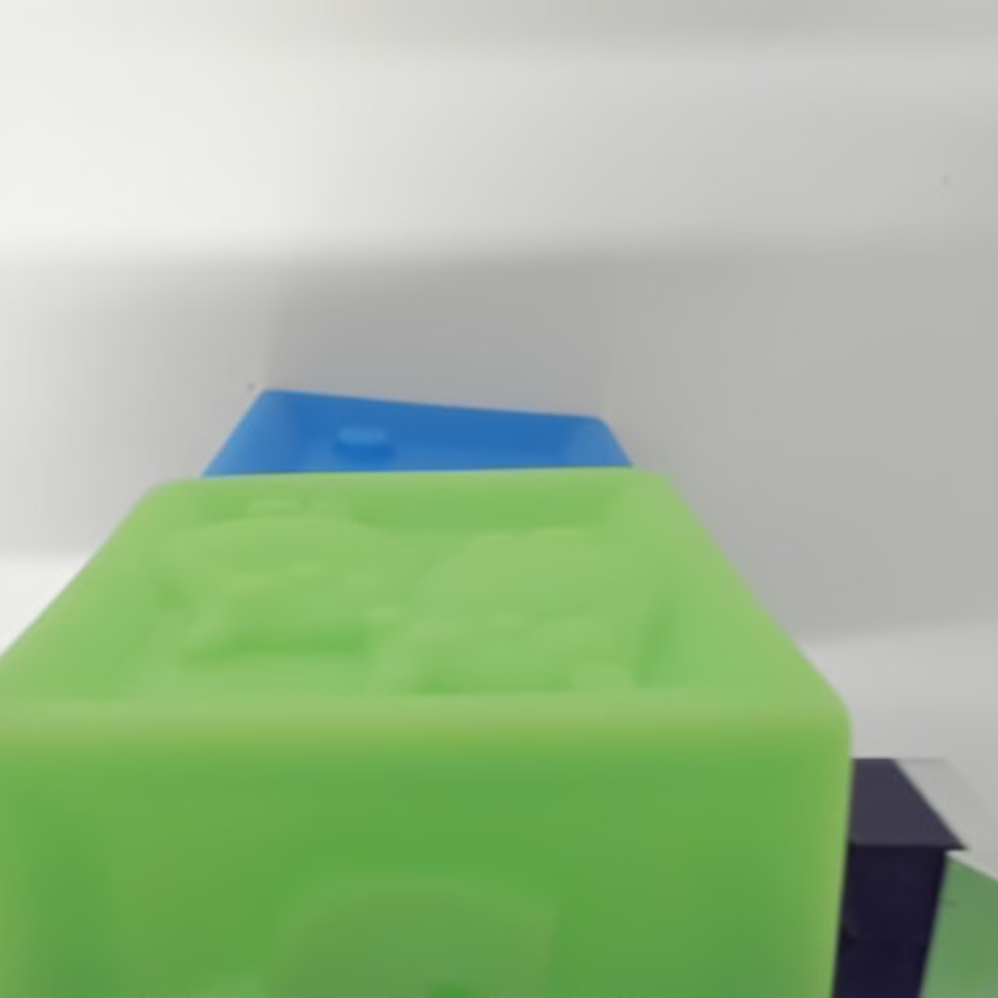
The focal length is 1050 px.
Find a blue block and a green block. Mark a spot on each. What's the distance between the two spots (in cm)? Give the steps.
Blue block: pixel (292, 431), depth ~ 14.8 cm
Green block: pixel (348, 737), depth ~ 6.6 cm
Gap across the image ~ 2.9 cm
Depth gap = 14.8 - 6.6 = 8.2 cm
Total distance = sqrt(gap across the image**2 + depth gap**2) = sqrt(2.9**2 + 8.2**2) = 8.7 cm
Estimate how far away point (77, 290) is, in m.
0.156
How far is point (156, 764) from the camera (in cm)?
6.6
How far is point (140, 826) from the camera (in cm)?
6.7
